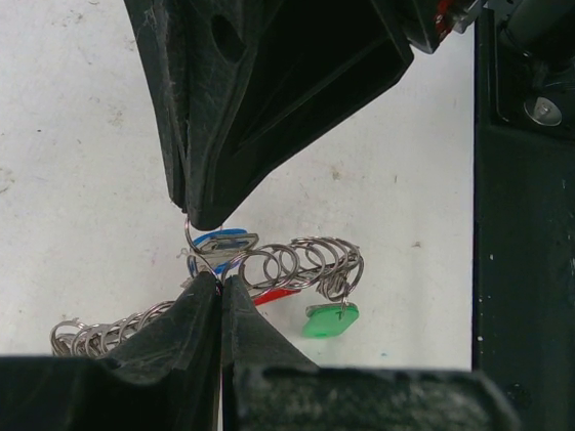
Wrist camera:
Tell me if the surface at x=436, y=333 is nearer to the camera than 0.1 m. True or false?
false
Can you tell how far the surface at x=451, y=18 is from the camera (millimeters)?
Close to 111 mm.
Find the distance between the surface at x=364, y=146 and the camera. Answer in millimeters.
327 mm.
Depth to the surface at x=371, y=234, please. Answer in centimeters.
Roughly 29.3 cm from the viewpoint.
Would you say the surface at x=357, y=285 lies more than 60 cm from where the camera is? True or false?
false
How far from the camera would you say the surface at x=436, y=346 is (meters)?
Depth: 0.266 m.
